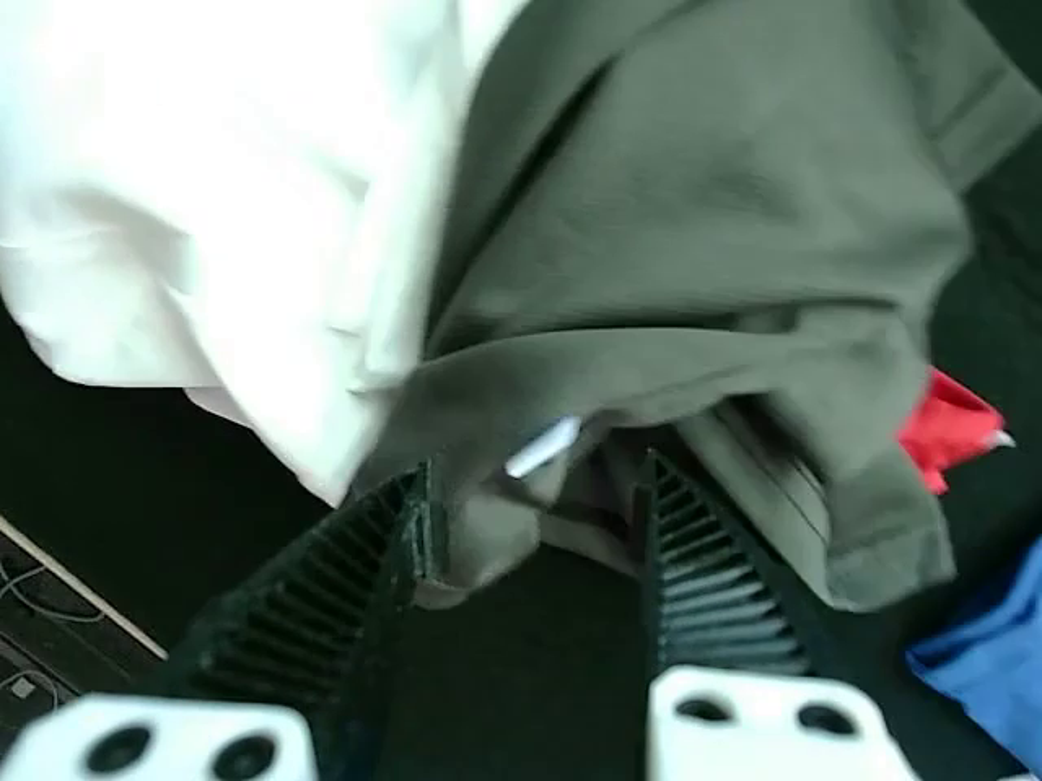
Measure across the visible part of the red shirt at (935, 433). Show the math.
Real size ≈ 2.7 cm
Opposite edges: (908, 453), (982, 400)
Size in the image = √((982 − 908)² + (453 − 400)²) = 91 px
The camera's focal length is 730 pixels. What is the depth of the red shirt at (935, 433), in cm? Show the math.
Distance from the camera = focal length × real size / size in the image = 730 × 2.7 / 91 = 21.7 cm
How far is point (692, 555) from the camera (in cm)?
10.3
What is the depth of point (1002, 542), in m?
0.234
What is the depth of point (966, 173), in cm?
22.8
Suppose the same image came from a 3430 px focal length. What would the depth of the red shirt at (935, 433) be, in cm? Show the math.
Distance from the camera = focal length × real size / size in the image = 3430 × 2.7 / 91 = 101.8 cm
